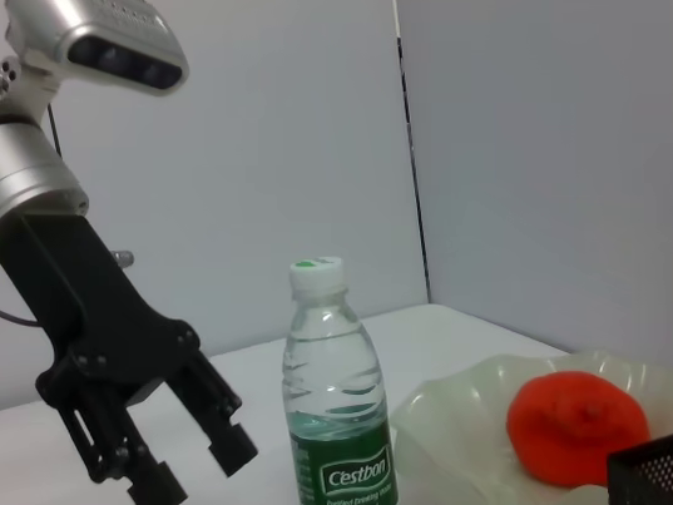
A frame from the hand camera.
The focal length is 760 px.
Compute the depth of the bottle at pixel x=335, y=406 in camera coordinates. No need to be exact. -> The depth is 427 millimetres.
the depth at the spot at x=85, y=392? No need to be exact. -> 334 millimetres, roughly.
The spot at x=178, y=384 and the spot at x=144, y=260: which one is nearer to the camera? -> The spot at x=178, y=384 sits closer.
Say the depth of the spot at x=585, y=375. No need to be exact. -> I'd estimate 518 millimetres.
Answer this for the image: the spot at x=301, y=152 closer to the camera than the spot at x=470, y=486? -> no
Is the spot at x=578, y=297 less than 420 millimetres away from where the picture was taken? -> no
